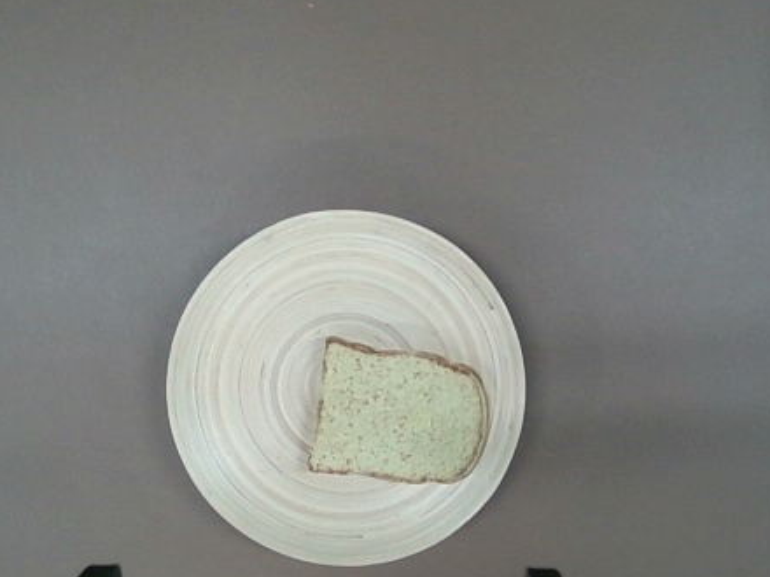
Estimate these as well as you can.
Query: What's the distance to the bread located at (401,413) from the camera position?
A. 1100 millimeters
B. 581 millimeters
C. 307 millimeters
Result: B
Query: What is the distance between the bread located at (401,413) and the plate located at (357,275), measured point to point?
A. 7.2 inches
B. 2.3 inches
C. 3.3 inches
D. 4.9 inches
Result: D
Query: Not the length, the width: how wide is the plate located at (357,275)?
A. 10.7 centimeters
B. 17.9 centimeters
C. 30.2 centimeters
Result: C
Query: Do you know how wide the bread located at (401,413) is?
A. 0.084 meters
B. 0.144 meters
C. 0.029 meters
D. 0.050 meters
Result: B
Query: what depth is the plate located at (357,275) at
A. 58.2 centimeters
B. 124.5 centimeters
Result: A
